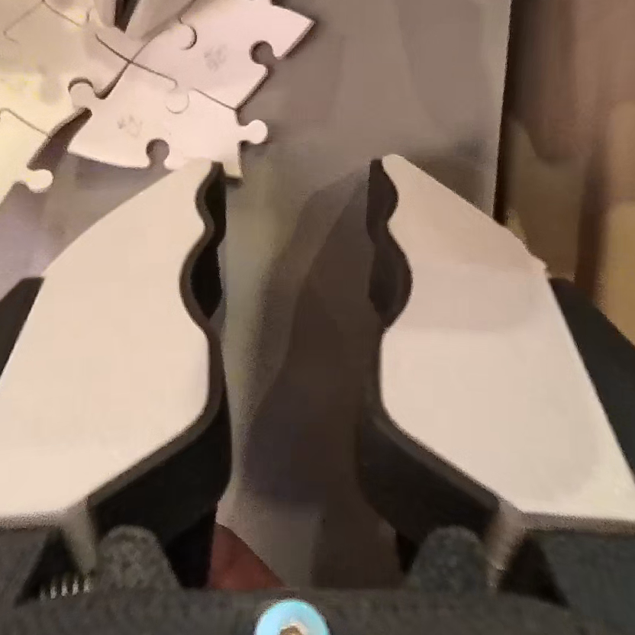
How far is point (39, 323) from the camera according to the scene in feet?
0.277

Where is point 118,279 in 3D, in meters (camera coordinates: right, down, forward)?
(-0.030, -0.007, 0.091)

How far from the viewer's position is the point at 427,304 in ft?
0.292

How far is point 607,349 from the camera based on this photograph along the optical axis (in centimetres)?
8.3

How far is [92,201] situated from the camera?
5.67 inches

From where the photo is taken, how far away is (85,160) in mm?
143

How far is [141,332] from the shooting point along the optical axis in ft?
0.275

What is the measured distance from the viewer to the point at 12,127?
131 mm

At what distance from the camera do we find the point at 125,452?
2.77 inches

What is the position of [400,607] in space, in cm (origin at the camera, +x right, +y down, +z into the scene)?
(0.7, 2.3, 5.6)

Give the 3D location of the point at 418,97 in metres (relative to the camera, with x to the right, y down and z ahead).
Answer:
(0.024, -0.054, 0.140)

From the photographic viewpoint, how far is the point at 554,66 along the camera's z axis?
0.155 metres

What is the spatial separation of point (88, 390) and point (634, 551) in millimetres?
61
